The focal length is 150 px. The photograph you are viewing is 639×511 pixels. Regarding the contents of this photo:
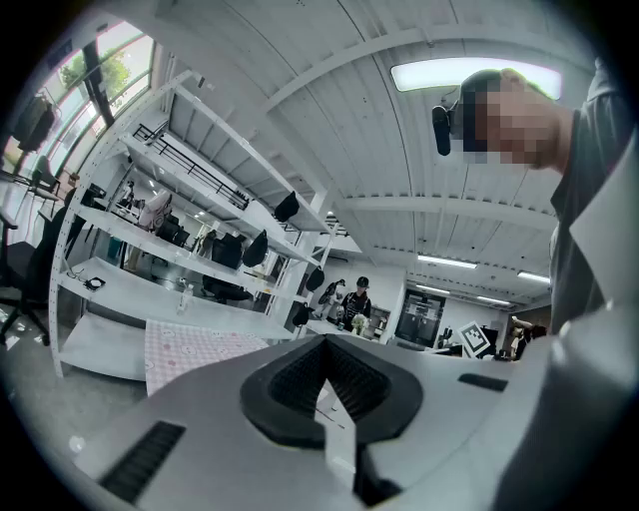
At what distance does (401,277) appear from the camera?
4179 mm

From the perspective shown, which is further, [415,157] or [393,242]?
[393,242]

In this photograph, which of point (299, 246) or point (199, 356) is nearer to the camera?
point (199, 356)

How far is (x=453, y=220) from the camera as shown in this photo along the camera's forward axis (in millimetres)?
1864

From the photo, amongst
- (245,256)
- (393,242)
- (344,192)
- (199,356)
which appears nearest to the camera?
(199,356)

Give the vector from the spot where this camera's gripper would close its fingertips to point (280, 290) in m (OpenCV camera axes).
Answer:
(-0.365, 0.242, 1.168)

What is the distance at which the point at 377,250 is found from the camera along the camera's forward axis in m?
3.948

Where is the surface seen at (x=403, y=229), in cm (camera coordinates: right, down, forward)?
(165.4, -56.5, 276.2)

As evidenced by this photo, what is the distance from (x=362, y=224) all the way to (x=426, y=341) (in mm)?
5107

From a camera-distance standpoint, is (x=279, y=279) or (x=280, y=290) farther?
(x=279, y=279)

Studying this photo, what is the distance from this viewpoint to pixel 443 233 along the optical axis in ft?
7.398

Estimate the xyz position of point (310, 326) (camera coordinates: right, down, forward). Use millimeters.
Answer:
(-126, 809, 1655)

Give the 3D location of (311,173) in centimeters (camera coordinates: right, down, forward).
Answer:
(-13.4, -115.1, 189.9)

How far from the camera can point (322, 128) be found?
1463mm

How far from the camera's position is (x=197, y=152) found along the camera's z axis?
95.9 centimetres

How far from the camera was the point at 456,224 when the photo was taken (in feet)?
6.191

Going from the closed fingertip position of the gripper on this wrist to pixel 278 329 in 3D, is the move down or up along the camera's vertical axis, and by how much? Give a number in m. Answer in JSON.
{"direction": "down", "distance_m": 0.715}

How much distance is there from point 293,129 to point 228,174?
39.29 inches

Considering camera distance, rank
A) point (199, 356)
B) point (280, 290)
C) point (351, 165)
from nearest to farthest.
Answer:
1. point (199, 356)
2. point (280, 290)
3. point (351, 165)

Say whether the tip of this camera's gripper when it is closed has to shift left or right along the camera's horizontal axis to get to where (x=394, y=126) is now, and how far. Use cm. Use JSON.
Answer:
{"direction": "right", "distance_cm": 76.0}

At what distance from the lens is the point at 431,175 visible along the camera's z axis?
152.2 cm

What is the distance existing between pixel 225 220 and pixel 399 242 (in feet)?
11.169

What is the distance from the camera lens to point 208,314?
982 mm

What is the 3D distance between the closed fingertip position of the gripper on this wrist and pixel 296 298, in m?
1.408

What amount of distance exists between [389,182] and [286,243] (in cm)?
172.0

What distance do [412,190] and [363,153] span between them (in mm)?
869

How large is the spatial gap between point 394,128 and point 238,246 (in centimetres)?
248.5
